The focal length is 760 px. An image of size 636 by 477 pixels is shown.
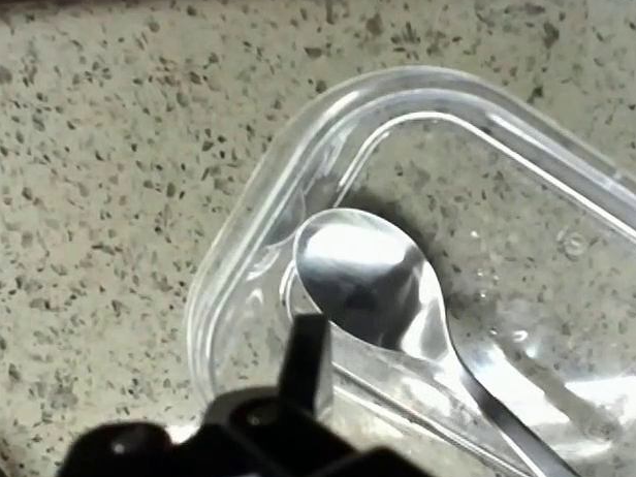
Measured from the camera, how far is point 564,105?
0.791 ft

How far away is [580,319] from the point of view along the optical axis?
0.843 feet

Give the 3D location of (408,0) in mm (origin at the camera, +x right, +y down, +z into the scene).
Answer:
(29, -75, 239)

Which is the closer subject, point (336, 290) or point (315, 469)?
point (315, 469)

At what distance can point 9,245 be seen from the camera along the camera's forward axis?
27.4 centimetres

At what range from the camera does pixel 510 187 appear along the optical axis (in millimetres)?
249

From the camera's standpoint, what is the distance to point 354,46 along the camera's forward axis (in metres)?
0.24

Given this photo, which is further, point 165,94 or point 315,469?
point 165,94

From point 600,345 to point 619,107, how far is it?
0.271 feet

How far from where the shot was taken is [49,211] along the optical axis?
0.27 m

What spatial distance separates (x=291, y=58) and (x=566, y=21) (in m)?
0.09

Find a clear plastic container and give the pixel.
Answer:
(611, 180)

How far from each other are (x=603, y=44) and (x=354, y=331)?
0.405ft

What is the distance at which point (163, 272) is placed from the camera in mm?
271

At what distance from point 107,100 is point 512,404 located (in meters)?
0.17

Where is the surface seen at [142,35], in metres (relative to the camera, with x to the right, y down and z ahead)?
(-0.055, -0.064, 0.252)

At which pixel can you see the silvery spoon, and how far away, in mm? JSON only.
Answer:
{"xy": [364, 273], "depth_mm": 248}

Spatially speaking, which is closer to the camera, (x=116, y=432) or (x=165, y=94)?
(x=116, y=432)

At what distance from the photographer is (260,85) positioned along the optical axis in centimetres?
25.1
